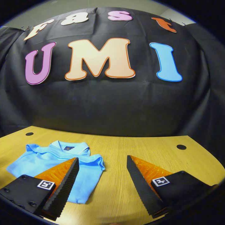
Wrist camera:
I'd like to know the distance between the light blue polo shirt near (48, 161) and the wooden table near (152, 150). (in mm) about 422 millimetres
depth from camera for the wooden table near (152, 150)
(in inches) about 15.6 inches
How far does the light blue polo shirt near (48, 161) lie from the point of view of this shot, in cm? about 25.5 centimetres
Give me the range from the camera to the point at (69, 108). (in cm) about 50.6 centimetres
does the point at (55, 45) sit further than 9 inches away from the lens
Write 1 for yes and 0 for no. 1
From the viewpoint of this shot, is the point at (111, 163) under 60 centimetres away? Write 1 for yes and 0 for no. 1
